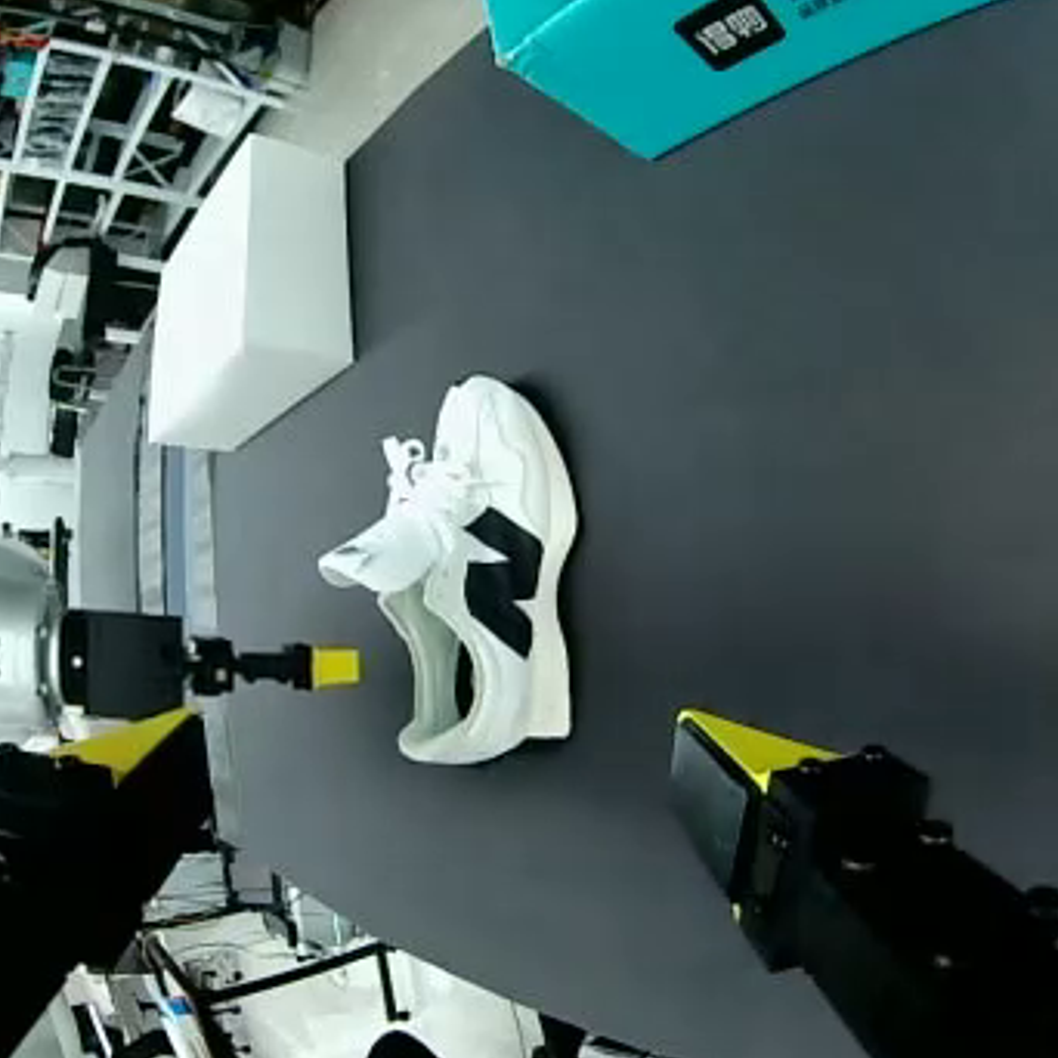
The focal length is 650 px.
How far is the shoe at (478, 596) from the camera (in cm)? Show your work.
Physical span ≈ 24.2 cm
Opposite edges: (409, 442), (542, 739)
Span in pixels = √((542 - 409)² + (739 - 442)²) = 325 px
Distance = focal length · physical span / span in pixels = 650 · 24.2 / 325 = 48.4 cm
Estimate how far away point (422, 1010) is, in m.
1.74
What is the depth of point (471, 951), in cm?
51.6
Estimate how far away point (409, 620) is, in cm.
46.1
